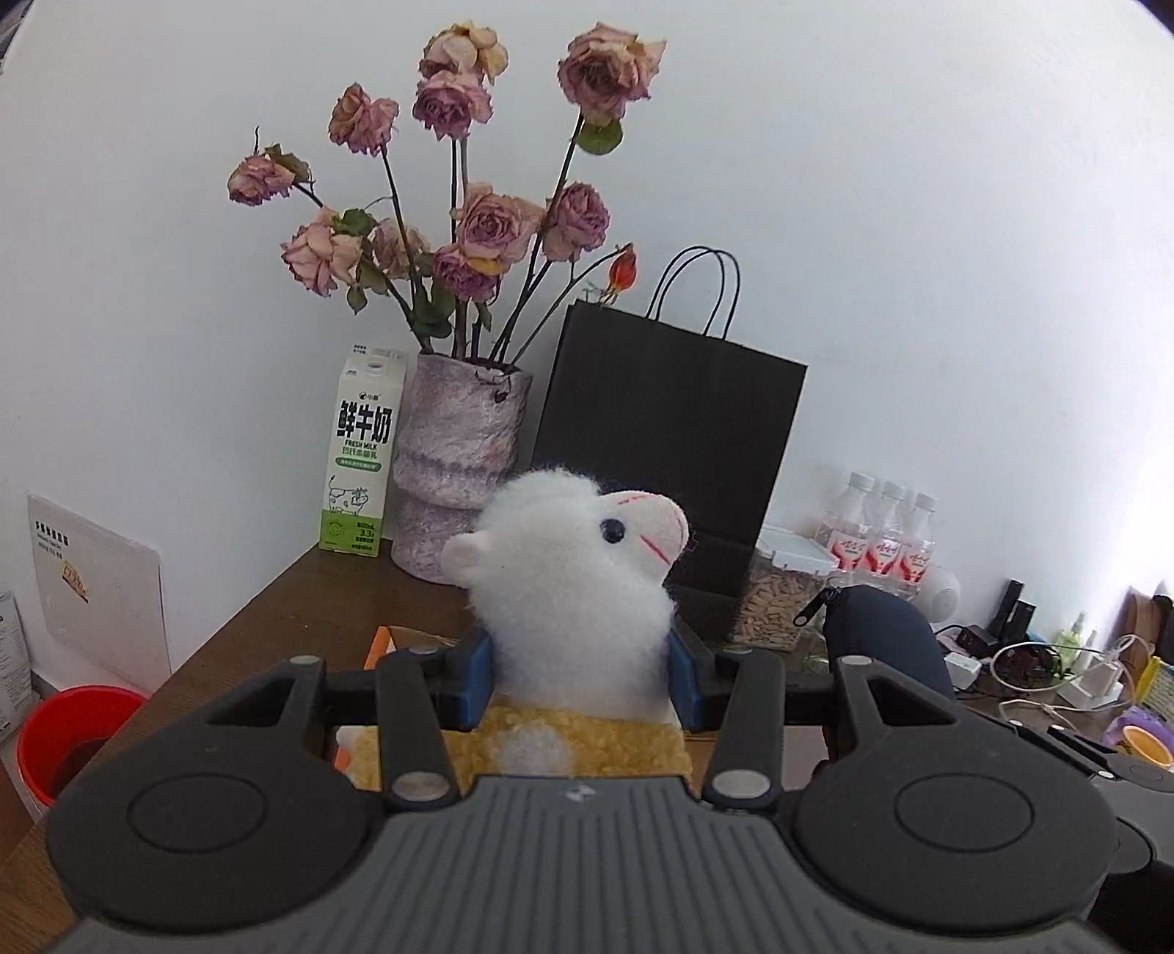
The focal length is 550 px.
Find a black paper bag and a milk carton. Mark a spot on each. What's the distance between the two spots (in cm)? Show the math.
Black paper bag: pixel (654, 405), depth ≈ 54.2 cm
Milk carton: pixel (365, 422), depth ≈ 54.7 cm
Offset in the image plane ≈ 30.2 cm
Depth offset = 54.7 − 54.2 = 0.5 cm
Total distance = √(offset in the image plane² + depth offset²) = √(30.2² + 0.5²) = 30.2 cm
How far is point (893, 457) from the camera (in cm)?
66.0
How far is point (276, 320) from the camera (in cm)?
60.9
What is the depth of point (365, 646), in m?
0.429
